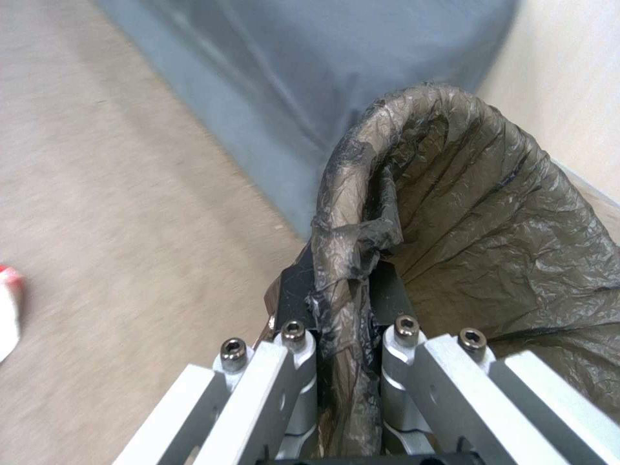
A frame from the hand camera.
Has the surface at [241, 299] got more than 80 cm of space between it and the camera? Reply YES or NO.
NO.
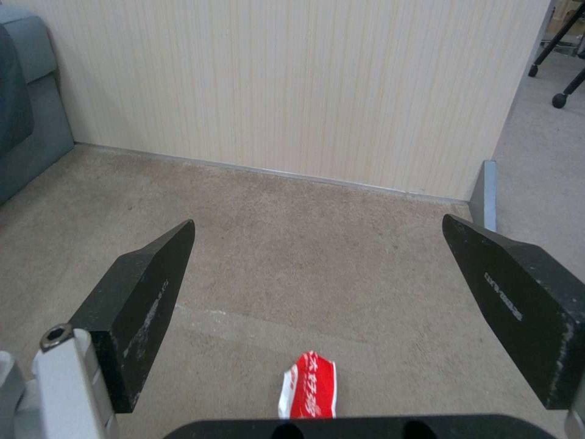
Has the surface at [549, 177] got more than 42 cm of space between it and the camera? Reply YES or NO.
YES.
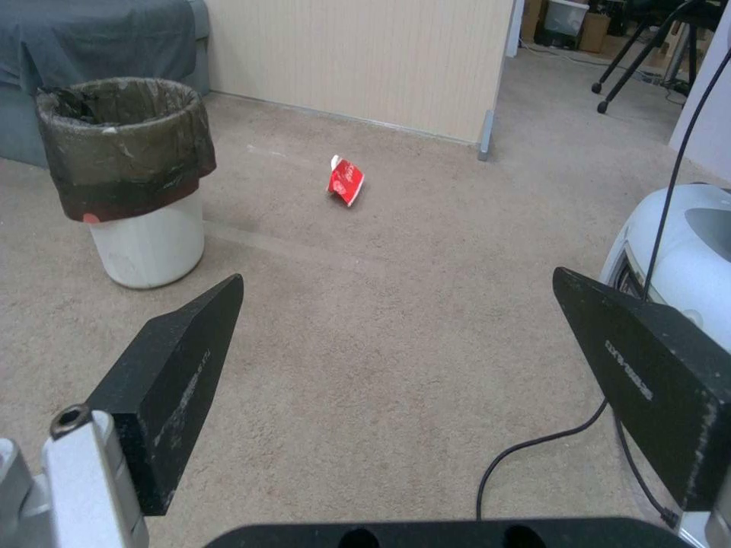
Has the surface at [428, 29] got more than 200 cm of space between it and the camera? Reply YES or NO.
NO.
